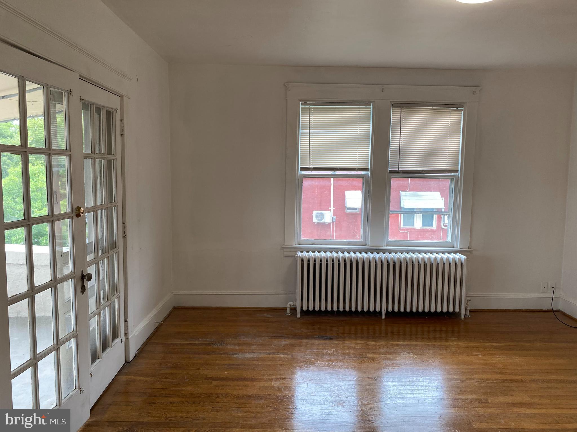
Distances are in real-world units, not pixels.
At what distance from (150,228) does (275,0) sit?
242cm

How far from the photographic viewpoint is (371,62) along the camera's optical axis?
4148 millimetres

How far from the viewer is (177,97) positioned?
439 centimetres

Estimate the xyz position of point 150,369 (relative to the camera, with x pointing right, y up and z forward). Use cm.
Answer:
(-117, -130, 319)

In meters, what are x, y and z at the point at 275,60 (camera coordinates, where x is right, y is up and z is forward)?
(-0.14, 1.72, 4.15)

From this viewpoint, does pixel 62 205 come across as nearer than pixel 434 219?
Yes

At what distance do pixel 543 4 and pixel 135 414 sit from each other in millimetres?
4003

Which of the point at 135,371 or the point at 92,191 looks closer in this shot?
the point at 92,191

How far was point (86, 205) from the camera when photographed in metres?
2.56

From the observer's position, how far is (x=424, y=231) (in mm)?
4672

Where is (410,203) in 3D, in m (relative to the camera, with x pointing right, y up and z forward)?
(1.49, 0.15, 4.62)

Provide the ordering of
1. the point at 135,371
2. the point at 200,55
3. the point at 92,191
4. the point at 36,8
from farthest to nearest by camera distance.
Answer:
the point at 200,55
the point at 135,371
the point at 92,191
the point at 36,8

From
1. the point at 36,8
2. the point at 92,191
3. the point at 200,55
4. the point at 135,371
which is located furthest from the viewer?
the point at 200,55

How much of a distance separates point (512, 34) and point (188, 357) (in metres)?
4.00

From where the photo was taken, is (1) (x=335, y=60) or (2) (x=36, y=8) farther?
(1) (x=335, y=60)

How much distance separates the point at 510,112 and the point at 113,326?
4756 millimetres

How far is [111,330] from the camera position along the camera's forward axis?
3.03 metres

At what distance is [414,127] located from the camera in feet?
14.7

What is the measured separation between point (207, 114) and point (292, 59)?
1.16 meters

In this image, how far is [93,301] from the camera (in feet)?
8.84

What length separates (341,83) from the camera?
14.4ft

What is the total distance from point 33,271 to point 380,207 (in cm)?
358

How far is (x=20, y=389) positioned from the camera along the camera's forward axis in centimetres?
189
